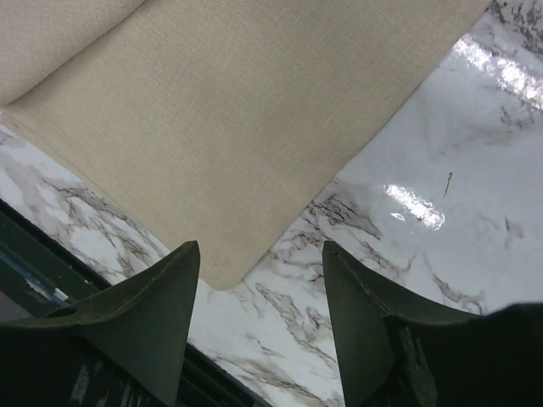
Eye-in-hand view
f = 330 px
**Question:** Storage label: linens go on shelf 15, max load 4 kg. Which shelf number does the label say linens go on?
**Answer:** Shelf 15

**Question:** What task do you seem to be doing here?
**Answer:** I seem to be handling or folding a beige cloth on a marble-patterned surface.

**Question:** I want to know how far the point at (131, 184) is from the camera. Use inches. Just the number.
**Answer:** 9.8

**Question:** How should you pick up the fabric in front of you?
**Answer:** Pinch it gently by a corner or edge and lift slowly so it doesn't bunch up.

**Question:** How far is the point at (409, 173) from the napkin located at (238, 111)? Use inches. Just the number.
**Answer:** 4.0

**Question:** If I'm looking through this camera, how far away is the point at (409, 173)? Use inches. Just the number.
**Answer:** 7.0

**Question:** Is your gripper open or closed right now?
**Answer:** It's open.

